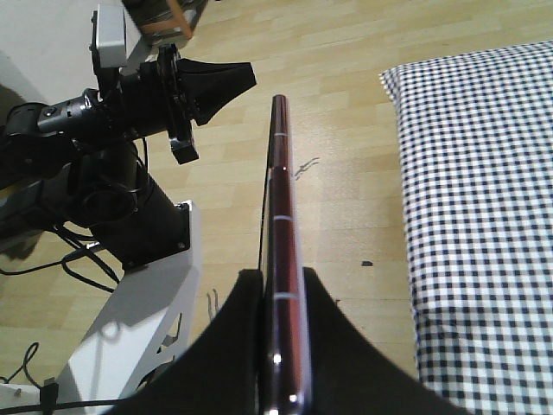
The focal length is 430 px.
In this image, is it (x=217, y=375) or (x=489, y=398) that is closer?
(x=217, y=375)

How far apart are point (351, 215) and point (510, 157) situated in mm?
684

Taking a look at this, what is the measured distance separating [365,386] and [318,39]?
93.99 inches

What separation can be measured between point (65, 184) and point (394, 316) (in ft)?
3.339

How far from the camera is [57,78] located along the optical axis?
2.037 m

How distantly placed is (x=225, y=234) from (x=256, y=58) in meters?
1.170

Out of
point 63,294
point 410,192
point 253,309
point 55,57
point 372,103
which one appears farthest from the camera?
point 55,57

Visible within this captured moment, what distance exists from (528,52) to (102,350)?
3.628 feet

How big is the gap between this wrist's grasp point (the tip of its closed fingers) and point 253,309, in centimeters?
3.3

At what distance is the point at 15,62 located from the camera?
72.00 inches

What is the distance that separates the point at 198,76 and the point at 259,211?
121.8 centimetres

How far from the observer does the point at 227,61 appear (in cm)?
240.9

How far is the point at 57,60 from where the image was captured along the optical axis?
2.044 meters

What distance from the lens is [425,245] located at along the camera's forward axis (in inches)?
30.00

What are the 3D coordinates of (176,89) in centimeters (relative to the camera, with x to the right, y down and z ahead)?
(-9.4, -9.7, 40.1)

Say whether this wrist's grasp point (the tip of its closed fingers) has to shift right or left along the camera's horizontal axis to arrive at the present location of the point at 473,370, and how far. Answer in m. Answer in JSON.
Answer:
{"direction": "right", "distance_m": 0.283}

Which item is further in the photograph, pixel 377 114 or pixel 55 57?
pixel 55 57

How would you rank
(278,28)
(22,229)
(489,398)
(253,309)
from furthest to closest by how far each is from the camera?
(278,28) → (489,398) → (22,229) → (253,309)

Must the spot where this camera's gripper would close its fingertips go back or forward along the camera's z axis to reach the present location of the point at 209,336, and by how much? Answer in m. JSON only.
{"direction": "back", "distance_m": 0.042}

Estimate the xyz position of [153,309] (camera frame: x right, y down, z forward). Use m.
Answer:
(-0.147, 0.137, 0.508)

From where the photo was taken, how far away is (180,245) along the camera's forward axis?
1.806 ft

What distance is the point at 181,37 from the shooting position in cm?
276.9

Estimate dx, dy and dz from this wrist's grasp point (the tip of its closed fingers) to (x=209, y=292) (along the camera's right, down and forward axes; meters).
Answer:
(-0.230, 0.306, 1.325)

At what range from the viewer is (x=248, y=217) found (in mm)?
1611

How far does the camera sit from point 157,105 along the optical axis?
0.399 meters

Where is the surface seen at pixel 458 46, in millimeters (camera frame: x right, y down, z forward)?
(803, -655, 1920)
